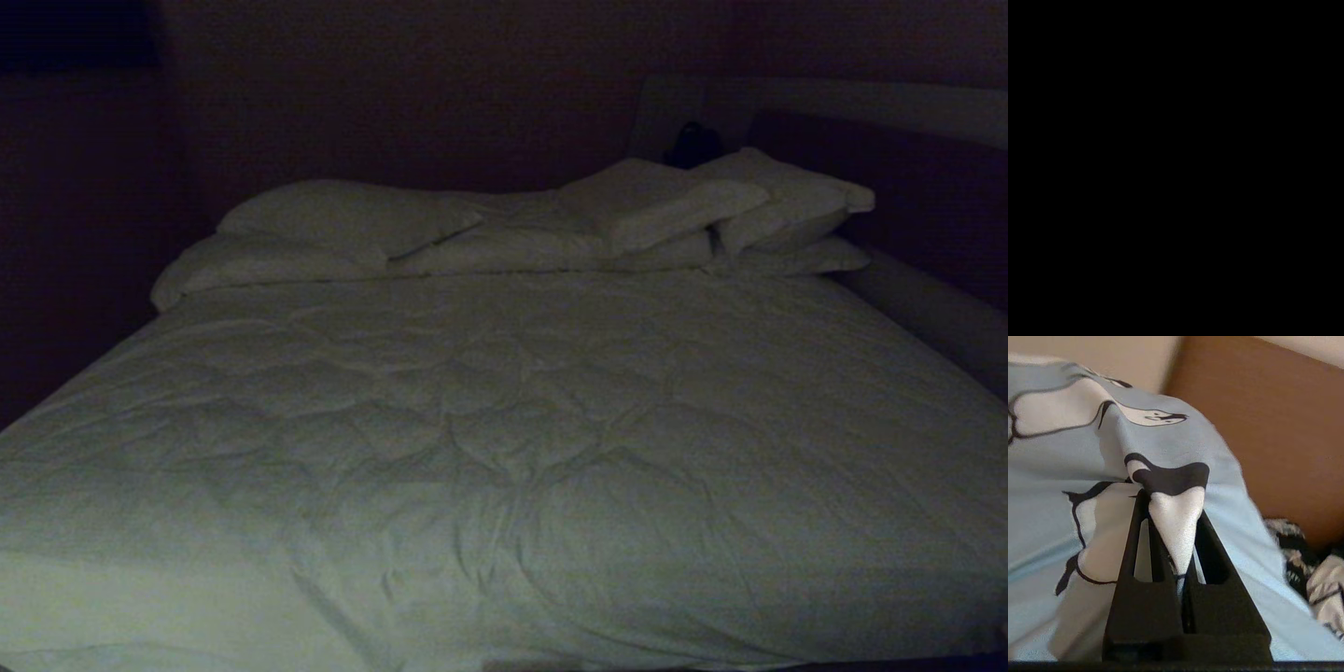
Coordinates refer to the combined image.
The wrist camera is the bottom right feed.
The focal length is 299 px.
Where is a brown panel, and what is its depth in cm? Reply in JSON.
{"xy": [1313, 438], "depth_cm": 67.8}
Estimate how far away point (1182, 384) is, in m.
0.602
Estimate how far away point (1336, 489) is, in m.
0.778
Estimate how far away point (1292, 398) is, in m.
0.618
